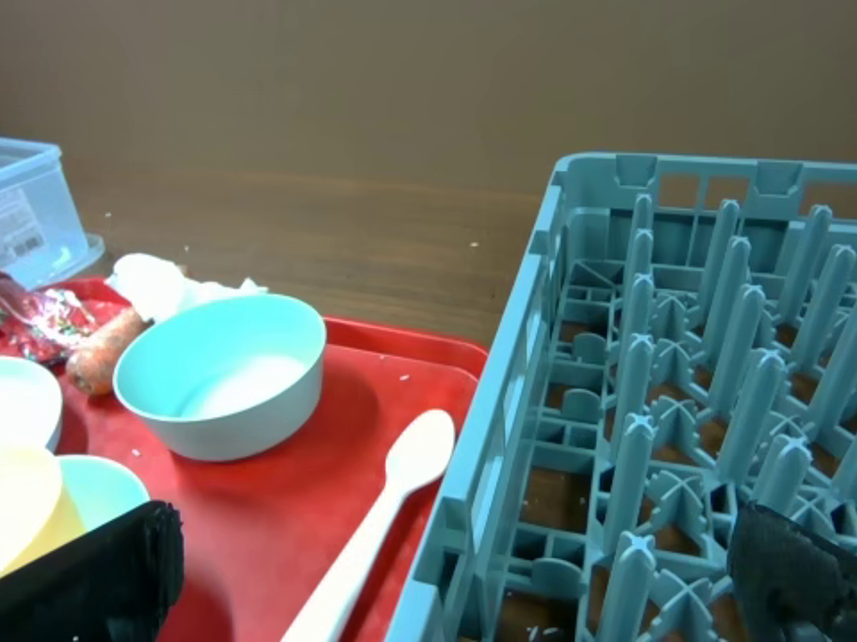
Determine the left-right offset of the white spoon from the fingertips. In inches, please.
Answer:
0.8 in left.
The rounded mint-green bowl located at 216,380, left of the hand or right of it?
Answer:
Left.
How far is the rounded mint-green bowl located at 216,380 from me, looking through this camera, in inches?
Answer:
14.9 in.
How much reach is still needed along the approach axis to get level with the white spoon, in inches?
Answer:
7.0 in.
